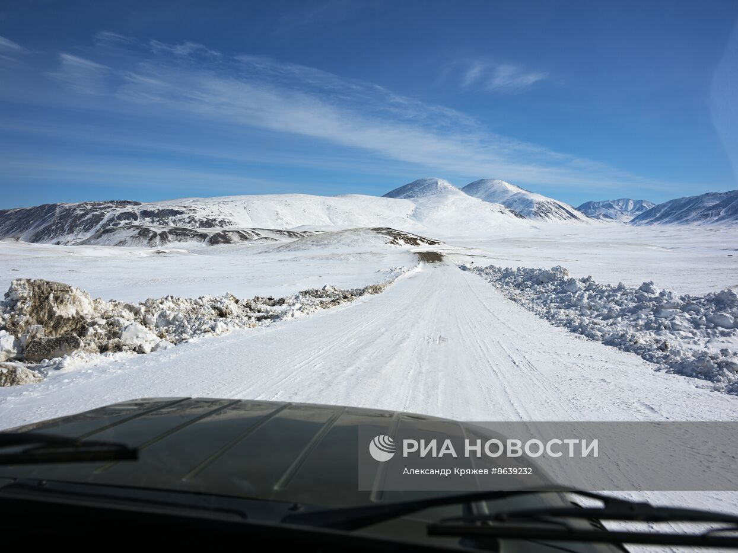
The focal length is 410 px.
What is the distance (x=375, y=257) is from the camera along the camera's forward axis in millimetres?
55795

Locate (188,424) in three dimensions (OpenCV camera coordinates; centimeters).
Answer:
(-112, 92, 250)

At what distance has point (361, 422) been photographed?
273 cm

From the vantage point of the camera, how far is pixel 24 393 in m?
5.83

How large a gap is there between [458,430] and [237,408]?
159 centimetres

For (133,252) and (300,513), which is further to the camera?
(133,252)

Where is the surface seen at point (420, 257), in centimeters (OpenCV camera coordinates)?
(693, -253, 5461)

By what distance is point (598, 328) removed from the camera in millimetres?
10703

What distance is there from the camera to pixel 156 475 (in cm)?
183

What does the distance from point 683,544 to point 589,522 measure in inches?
21.5

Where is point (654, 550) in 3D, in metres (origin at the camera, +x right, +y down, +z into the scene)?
(2.05, 1.97, 2.98)

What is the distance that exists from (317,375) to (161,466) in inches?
199

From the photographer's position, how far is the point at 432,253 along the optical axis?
65.7 meters

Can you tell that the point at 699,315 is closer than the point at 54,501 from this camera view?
No

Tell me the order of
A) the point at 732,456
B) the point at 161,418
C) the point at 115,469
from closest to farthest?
the point at 115,469, the point at 161,418, the point at 732,456

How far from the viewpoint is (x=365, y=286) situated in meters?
26.0

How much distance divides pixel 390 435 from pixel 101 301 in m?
10.2

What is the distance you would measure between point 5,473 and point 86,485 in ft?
1.33

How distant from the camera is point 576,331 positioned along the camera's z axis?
10957 millimetres

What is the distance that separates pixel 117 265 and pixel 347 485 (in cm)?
4714

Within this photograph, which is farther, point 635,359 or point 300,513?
point 635,359

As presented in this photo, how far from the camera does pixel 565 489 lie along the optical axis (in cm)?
209

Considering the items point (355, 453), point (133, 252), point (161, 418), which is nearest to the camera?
point (355, 453)
